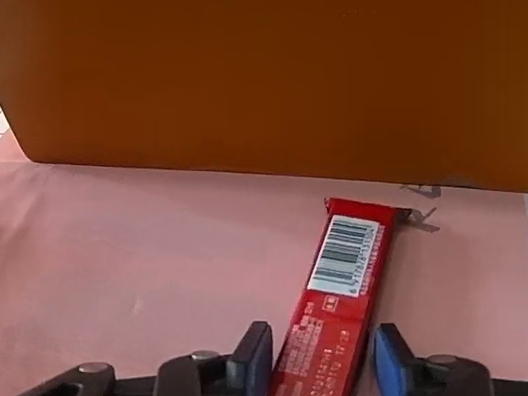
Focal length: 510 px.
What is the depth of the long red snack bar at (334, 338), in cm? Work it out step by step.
Real span ≈ 2.5 cm
Endpoints: (290, 324), (365, 349)
Span in pixels = √((365 − 290)² + (349 − 324)²) = 79 px
Depth = focal length × real span / span in pixels = 510 × 2.5 / 79 = 16.1 cm
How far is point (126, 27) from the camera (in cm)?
17.8
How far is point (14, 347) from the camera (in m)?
0.171
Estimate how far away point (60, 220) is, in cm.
21.7
